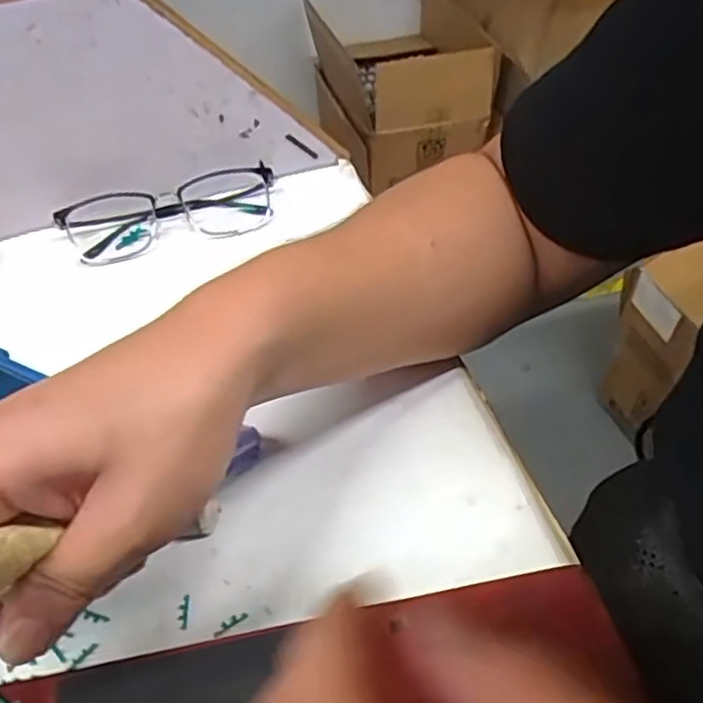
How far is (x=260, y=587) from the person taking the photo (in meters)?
0.276

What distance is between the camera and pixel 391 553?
11.32 inches

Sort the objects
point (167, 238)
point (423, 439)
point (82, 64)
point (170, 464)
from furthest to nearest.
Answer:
1. point (167, 238)
2. point (82, 64)
3. point (423, 439)
4. point (170, 464)

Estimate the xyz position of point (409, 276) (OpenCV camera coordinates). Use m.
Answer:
(0.024, -0.031, 0.309)

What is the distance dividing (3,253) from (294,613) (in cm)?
33.5

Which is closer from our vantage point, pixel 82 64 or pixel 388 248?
pixel 388 248

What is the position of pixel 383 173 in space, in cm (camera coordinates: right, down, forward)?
(6.6, -38.5, 161.7)

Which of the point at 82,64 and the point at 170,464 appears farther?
the point at 82,64

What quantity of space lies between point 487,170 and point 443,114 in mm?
1313

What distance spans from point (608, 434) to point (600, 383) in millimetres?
114

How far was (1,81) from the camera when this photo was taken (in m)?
0.408

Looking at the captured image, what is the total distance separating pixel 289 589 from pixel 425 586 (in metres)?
0.057

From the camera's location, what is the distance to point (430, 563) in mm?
283

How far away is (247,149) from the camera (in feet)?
1.582

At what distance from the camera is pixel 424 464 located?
0.319 meters

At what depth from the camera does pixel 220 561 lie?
0.936ft

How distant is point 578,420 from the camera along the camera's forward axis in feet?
4.576

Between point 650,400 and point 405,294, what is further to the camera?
point 650,400

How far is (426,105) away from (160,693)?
4.980ft

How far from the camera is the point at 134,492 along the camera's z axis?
19.1cm

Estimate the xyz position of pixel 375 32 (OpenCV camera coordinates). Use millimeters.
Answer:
(56, -839, 2012)

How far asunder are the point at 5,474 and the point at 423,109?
1522 mm

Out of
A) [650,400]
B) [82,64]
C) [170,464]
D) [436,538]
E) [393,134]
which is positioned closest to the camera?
[170,464]
